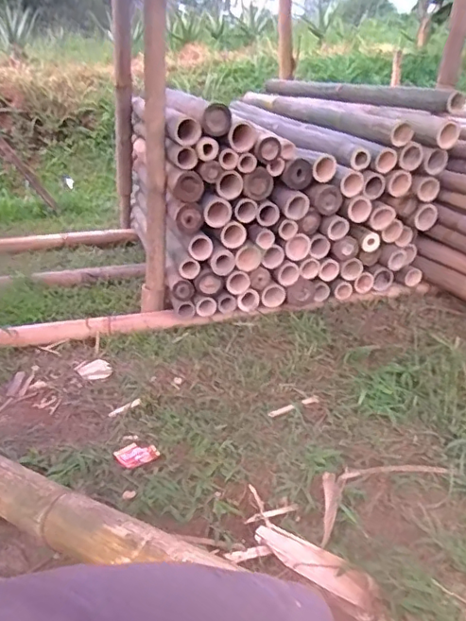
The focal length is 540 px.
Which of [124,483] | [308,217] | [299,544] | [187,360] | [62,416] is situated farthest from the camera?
[308,217]

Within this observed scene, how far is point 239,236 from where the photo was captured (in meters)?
1.708

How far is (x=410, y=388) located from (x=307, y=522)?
20.59 inches

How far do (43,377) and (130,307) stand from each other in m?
0.592

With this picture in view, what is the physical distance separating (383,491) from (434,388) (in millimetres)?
392

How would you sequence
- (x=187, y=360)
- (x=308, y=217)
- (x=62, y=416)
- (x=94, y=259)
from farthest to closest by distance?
(x=94, y=259) > (x=308, y=217) > (x=187, y=360) > (x=62, y=416)

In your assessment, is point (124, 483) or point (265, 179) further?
point (265, 179)

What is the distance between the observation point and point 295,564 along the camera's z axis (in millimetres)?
961

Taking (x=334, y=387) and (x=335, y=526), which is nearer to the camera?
(x=335, y=526)

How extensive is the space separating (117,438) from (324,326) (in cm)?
82.3

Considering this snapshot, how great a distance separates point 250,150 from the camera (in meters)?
1.612

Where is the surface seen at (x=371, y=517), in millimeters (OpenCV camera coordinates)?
(272, 408, 1066)

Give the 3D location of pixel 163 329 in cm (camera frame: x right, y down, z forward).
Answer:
(-22.4, 6.2, 175.2)

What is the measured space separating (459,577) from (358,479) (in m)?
0.254

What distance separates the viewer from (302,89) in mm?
2727

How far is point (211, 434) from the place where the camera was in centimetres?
125.4

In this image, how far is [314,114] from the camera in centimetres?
230.2

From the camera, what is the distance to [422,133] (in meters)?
1.773

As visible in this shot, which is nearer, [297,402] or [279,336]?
[297,402]

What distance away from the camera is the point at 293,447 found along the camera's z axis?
123.6 centimetres

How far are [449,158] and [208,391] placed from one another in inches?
44.59

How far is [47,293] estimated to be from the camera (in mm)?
2045

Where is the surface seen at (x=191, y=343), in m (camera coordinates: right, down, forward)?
(-0.131, 0.104, 1.695)
